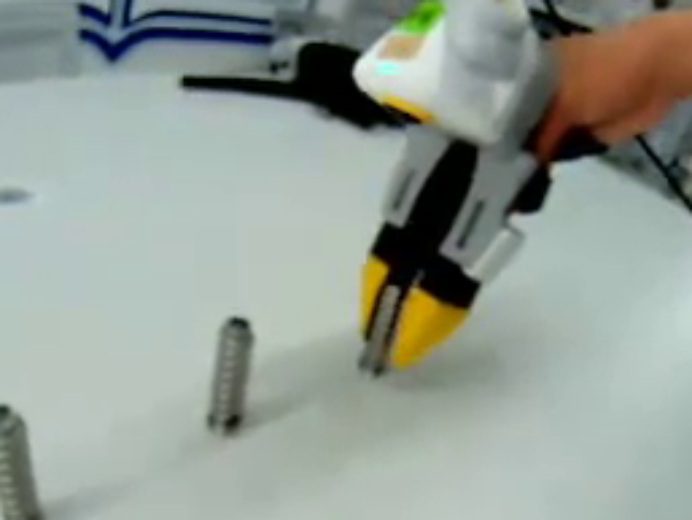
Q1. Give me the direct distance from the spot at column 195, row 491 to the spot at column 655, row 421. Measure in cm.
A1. Straight line: 32.6 cm.

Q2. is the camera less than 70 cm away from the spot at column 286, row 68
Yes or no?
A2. No.

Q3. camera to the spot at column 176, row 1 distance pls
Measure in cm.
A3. 215.6 cm, roughly.

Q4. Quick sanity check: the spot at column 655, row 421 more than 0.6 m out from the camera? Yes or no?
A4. No.

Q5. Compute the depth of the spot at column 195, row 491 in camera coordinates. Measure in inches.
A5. It's 8.5 in away.

